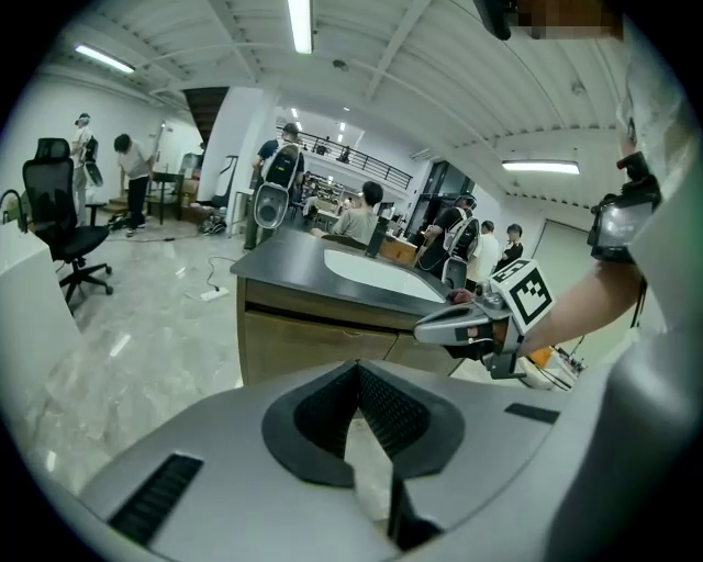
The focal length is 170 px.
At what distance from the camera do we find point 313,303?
1.055 ft

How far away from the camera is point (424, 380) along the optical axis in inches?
2.84

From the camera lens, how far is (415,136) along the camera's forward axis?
2354 mm

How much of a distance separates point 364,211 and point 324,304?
1428 mm

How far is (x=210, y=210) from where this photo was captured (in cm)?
221.1

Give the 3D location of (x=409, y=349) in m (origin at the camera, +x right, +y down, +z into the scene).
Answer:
(0.156, 0.205, 0.448)

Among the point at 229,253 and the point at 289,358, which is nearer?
the point at 289,358

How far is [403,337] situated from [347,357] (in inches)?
6.21

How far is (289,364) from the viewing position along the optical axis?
0.392 metres

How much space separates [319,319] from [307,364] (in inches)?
6.09

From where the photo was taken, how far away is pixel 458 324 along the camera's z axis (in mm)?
191

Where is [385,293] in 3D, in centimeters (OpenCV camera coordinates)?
(7.3, 3.6, 40.0)

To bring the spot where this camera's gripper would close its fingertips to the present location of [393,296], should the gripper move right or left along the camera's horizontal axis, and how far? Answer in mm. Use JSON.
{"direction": "right", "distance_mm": 88}

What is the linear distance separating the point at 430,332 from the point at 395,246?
273.8 cm

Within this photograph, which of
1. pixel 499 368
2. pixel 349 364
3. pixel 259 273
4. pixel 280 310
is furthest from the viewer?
pixel 280 310

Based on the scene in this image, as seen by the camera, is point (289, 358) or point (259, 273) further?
point (289, 358)

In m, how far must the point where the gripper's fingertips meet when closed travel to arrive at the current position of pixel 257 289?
0.263

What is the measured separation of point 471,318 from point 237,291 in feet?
1.280

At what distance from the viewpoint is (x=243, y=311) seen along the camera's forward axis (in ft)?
0.981

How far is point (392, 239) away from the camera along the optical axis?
103.89 inches

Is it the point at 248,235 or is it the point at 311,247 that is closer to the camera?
the point at 311,247

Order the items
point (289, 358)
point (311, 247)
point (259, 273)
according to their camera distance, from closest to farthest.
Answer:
point (259, 273)
point (289, 358)
point (311, 247)

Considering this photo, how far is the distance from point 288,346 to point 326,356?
0.330ft

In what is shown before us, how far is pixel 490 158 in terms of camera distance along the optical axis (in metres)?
2.125

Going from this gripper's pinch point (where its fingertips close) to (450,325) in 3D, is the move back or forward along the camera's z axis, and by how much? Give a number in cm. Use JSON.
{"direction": "forward", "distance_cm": 8.5}

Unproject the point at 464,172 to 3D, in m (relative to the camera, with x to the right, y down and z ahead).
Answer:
(2.247, -2.198, 2.721)

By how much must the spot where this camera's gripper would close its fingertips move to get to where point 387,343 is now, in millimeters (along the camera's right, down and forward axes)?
(77, 116, 308)
